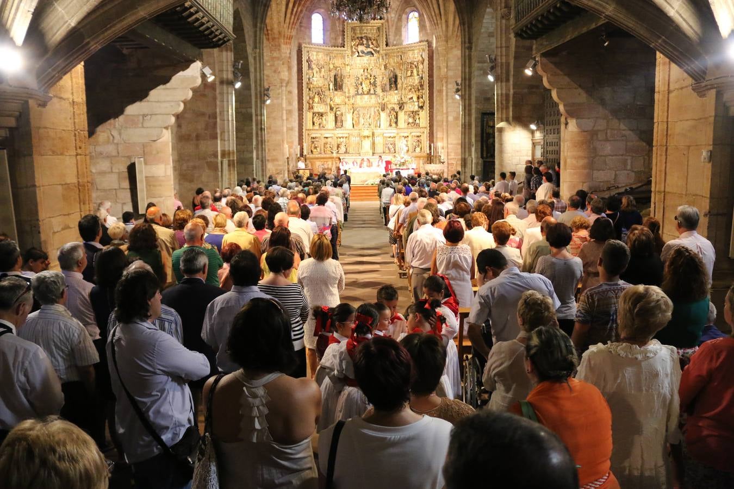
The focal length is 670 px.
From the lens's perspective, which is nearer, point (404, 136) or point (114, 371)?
point (114, 371)

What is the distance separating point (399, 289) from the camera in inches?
423

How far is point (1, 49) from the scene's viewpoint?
6.07 meters

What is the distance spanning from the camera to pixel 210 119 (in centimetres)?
1633

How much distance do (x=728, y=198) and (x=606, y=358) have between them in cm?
497

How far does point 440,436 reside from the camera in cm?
219

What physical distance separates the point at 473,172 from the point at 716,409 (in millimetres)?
19414

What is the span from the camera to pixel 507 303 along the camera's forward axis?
4.47 metres

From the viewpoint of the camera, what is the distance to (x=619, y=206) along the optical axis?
8156 millimetres

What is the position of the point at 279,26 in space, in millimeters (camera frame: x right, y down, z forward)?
(-3947, -9850, 30328)

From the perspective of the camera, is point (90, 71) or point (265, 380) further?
point (90, 71)

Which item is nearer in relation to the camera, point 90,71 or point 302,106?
point 90,71

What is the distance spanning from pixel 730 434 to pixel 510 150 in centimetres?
1478

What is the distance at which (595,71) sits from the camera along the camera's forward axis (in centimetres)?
1224

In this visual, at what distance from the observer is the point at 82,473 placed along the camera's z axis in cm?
154

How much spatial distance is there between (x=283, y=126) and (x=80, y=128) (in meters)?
22.5

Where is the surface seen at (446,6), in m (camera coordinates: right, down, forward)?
(3.42, -10.29, 29.00)

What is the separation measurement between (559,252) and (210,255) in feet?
9.69

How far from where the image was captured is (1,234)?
5445 mm

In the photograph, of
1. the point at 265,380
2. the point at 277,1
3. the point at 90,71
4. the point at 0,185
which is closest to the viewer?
the point at 265,380

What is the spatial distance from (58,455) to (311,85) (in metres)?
33.5

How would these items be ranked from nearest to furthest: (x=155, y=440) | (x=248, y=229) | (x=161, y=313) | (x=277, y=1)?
(x=155, y=440) < (x=161, y=313) < (x=248, y=229) < (x=277, y=1)

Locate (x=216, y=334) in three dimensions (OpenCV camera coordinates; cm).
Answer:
(-92, 55, 411)
